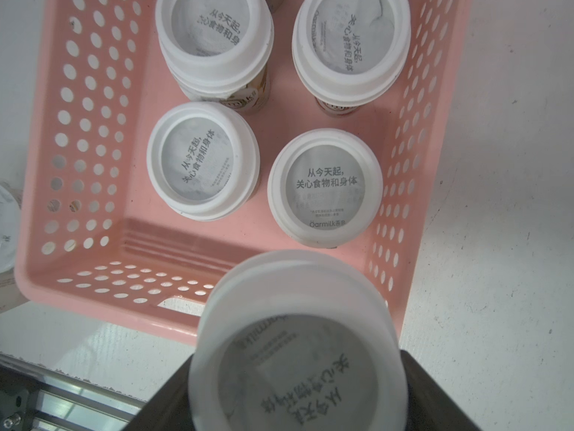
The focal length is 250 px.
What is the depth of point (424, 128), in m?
0.16
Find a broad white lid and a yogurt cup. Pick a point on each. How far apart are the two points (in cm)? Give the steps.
Broad white lid: pixel (352, 157), depth: about 15.4 cm
Yogurt cup: pixel (203, 150), depth: about 16.3 cm
Offset in the image plane: about 9.5 cm
Depth offset = 16.3 - 15.4 = 0.9 cm
Straight-line distance = sqrt(offset in the image plane^2 + depth offset^2) = sqrt(9.5^2 + 0.9^2) = 9.5 cm
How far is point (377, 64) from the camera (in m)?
0.15
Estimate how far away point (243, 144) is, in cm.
15.8
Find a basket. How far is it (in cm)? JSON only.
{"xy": [112, 254], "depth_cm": 24.0}
